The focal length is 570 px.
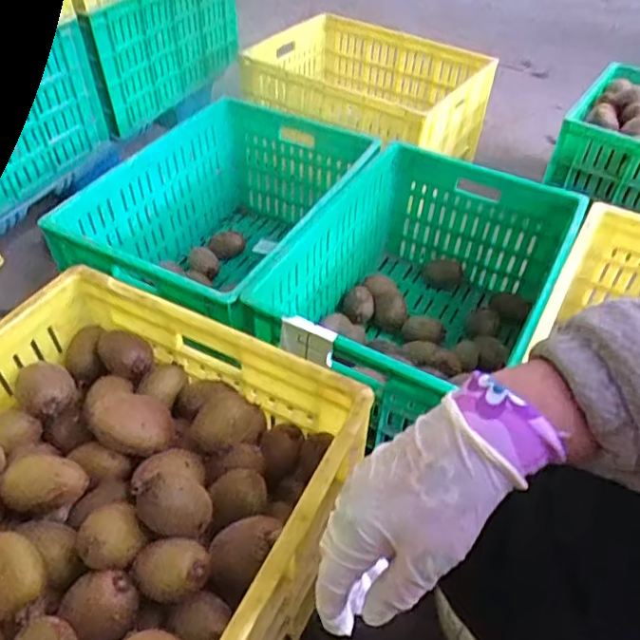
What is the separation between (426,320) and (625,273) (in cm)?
31.5

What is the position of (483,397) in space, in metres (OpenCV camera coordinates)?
(0.089, 0.042, 0.309)

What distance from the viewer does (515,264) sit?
40.46 inches

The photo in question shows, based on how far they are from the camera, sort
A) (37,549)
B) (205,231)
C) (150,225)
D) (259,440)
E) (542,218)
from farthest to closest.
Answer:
(205,231)
(150,225)
(542,218)
(259,440)
(37,549)

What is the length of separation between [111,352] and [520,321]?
71.8 centimetres

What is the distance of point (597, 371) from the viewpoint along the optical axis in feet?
0.96

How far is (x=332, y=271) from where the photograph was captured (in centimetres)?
98.6

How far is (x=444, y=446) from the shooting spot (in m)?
0.30

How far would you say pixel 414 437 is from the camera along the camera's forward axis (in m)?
0.32

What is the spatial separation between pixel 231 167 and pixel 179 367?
697 millimetres

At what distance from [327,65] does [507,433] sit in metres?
1.51

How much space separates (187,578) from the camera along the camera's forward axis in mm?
420

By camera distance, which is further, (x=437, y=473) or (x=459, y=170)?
(x=459, y=170)

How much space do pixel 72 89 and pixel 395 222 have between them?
657mm

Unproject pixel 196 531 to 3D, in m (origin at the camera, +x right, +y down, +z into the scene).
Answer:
(-0.100, 0.170, 0.458)

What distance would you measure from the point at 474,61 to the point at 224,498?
114.4cm

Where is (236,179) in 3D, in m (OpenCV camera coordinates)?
(-0.177, -0.298, 1.212)

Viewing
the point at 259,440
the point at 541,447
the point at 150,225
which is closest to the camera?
the point at 541,447

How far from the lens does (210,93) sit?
1.53m

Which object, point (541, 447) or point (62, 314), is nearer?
point (541, 447)

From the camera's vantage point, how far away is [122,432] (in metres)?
0.49

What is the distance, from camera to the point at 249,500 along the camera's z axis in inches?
19.20

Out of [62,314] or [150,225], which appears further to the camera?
[150,225]
